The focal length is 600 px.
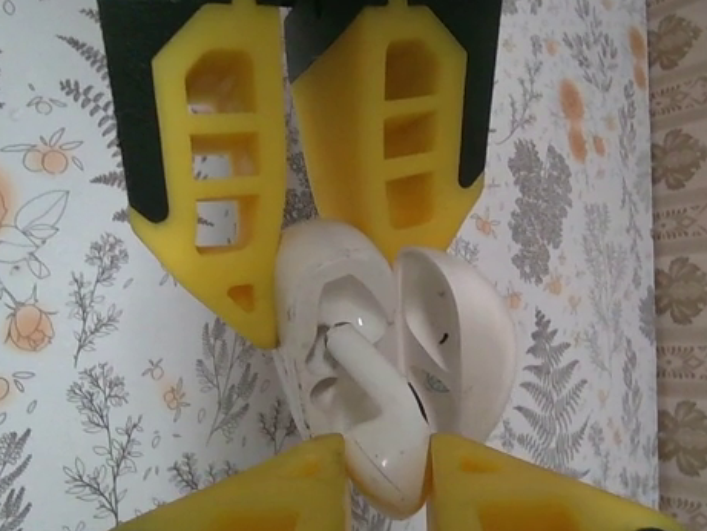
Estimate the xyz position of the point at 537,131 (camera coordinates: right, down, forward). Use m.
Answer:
(0.158, -0.115, 0.501)

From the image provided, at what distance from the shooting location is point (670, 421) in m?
0.576

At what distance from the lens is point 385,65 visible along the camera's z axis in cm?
10.9

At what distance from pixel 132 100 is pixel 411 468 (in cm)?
6.7

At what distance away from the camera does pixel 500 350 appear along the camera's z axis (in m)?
0.103

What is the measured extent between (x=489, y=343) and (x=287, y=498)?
0.144 ft

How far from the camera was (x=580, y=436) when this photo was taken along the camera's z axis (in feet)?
1.611

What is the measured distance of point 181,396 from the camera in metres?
0.292

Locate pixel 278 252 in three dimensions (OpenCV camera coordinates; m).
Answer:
(-0.013, -0.002, 0.106)

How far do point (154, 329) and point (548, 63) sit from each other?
16.47 inches

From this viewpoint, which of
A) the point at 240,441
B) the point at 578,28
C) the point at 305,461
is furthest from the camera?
the point at 578,28

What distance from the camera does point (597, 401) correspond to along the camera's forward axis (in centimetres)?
51.2

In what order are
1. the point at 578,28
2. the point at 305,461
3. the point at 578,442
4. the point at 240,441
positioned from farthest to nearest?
the point at 578,28, the point at 578,442, the point at 240,441, the point at 305,461

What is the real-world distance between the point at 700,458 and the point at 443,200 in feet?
1.860

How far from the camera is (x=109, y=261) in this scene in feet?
0.911

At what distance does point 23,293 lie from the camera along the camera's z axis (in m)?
0.255

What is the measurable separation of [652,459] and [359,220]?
56.2 centimetres

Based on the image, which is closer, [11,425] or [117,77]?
[117,77]

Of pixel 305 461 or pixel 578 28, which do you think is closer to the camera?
pixel 305 461

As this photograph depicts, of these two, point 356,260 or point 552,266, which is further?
point 552,266

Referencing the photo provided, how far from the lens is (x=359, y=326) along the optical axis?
10.7 cm

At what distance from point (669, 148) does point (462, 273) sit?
0.630 m

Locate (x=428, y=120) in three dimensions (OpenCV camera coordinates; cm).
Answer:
(1.4, -2.6, 10.7)
